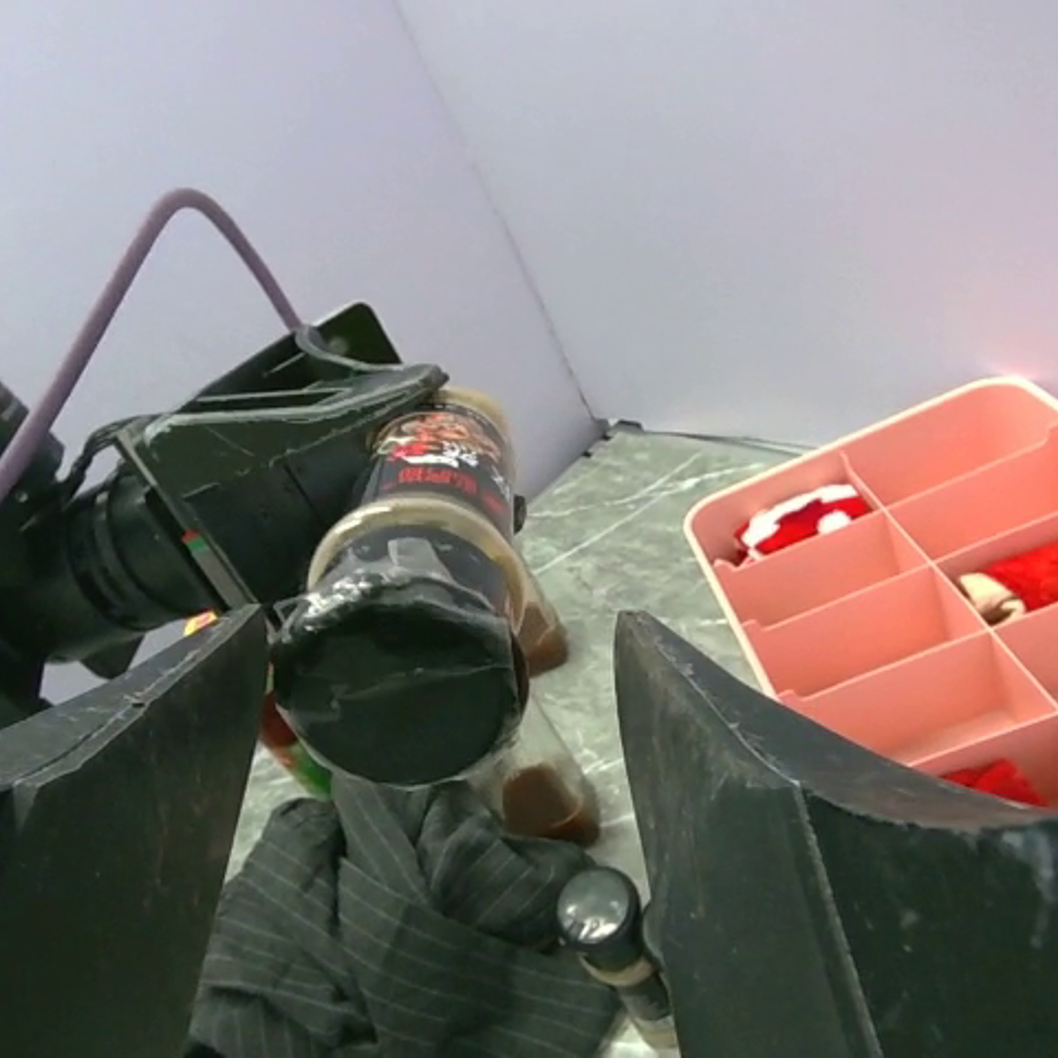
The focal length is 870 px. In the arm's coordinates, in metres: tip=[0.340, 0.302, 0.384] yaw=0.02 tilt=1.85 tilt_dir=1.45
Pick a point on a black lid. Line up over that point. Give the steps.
Black lid: at (402, 673)
Spot straight below the gripper: (435, 631)
Gap right in the picture ~ -0.002 m
Gap up in the picture ~ -0.016 m
Picture right, in the arm's axes = (cos(yaw), sin(yaw)) = (cos(0.02), sin(0.02)) = (1.000, 0.020)
Picture up, in the arm's axes = (-sin(yaw), cos(yaw)) = (-0.020, 1.000)
Move = gap right * picture right + gap up * picture up = -0.002 * (1.000, 0.020) + (-0.016) * (-0.020, 1.000) = (-0.002, -0.016) m
Target = tip + move = (0.340, 0.302) + (-0.002, -0.016) = (0.338, 0.286) m
Length of the move = sqrt((-0.002)**2 + (-0.016)**2) = 0.016 m
Already lined up (within 0.02 m)? 0.016 < 0.02, so yes
